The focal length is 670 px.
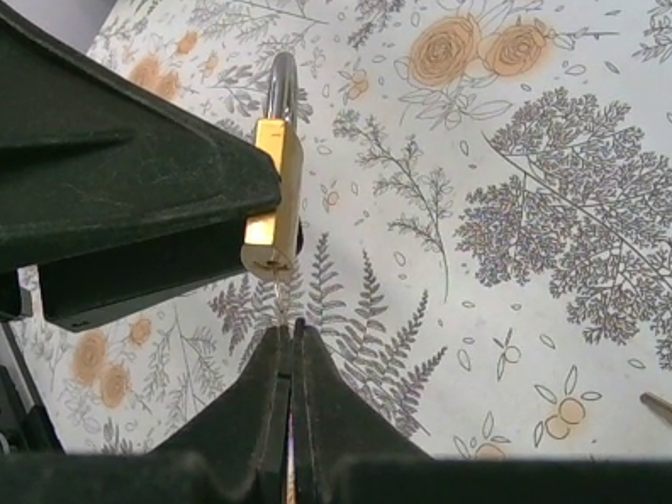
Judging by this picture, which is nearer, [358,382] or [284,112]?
[284,112]

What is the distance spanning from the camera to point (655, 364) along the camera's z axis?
0.236 m

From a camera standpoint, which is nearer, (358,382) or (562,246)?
(562,246)

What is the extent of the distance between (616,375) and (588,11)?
0.521 feet

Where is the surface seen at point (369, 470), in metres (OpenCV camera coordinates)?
(0.002, 0.011, 0.035)

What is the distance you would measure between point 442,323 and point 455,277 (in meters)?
0.021

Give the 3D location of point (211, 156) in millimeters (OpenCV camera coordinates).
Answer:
(-28, -21, 147)

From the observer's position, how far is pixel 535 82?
0.989 ft

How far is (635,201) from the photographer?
258 mm

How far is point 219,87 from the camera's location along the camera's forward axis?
45.1 cm

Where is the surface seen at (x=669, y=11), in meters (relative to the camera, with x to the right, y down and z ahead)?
(0.133, -0.097, 0.273)

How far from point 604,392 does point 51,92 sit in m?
0.206

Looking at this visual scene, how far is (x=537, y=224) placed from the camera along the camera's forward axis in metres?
0.280

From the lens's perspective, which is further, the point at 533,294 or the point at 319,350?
the point at 533,294

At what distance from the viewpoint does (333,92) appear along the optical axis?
0.380 m

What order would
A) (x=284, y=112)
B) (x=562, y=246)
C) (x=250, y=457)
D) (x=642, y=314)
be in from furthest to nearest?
(x=562, y=246) → (x=642, y=314) → (x=284, y=112) → (x=250, y=457)

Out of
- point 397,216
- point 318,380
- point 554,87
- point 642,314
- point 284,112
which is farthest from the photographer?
point 397,216

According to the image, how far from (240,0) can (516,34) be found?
0.230 meters

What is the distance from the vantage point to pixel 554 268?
0.269 metres

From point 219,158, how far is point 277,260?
0.028 m

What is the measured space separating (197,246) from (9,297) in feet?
0.172

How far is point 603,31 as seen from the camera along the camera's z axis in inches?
11.35

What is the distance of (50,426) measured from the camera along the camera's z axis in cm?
46.0
